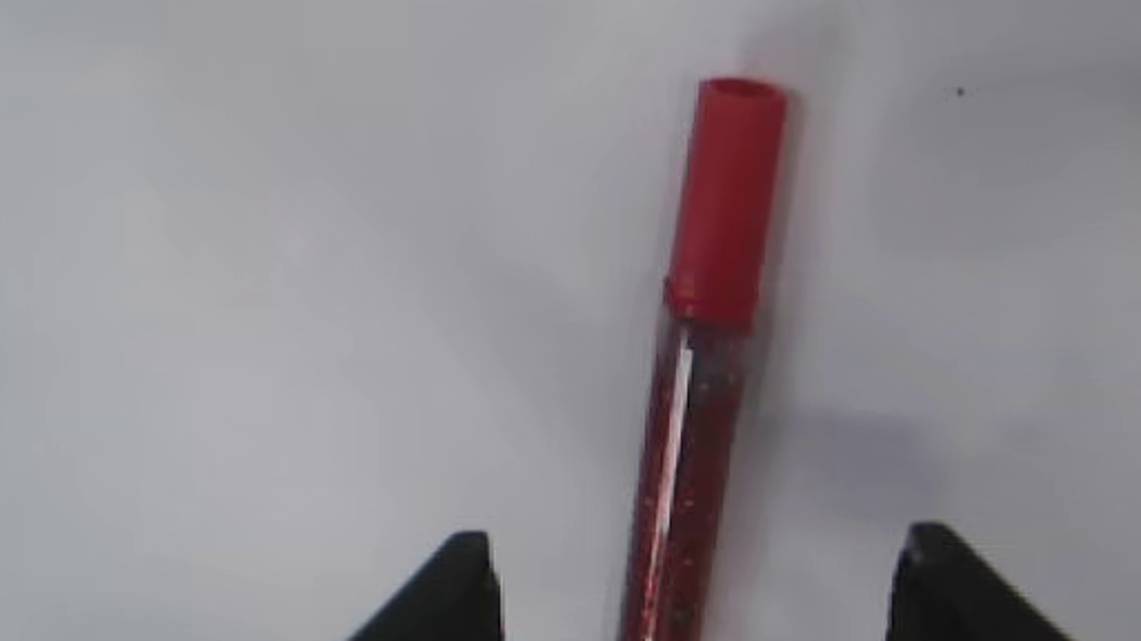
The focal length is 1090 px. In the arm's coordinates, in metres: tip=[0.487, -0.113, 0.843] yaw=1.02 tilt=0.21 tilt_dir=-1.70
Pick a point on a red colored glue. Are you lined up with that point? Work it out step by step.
Red colored glue: at (717, 265)
Going straight down, the gripper lands at: (741, 358)
Offset right in the picture ≈ -0.004 m
Offset up in the picture ≈ 0.014 m
Picture right, in the arm's axes = (cos(yaw), sin(yaw)) = (cos(1.02), sin(1.02)) = (0.523, 0.852)
Picture up, in the arm's axes = (-sin(yaw), cos(yaw)) = (-0.852, 0.523)
Move = offset right · picture right + offset up · picture up = -0.004 · (0.523, 0.852) + 0.014 · (-0.852, 0.523) = (-0.014, 0.004) m
Goal = tip + move = (0.487, -0.113) + (-0.014, 0.004) = (0.473, -0.109) m
Length of the move = √((-0.014)² + 0.004²) = 0.015 m
Lined up (within 0.02 m)? 0.015 < 0.02, so yes
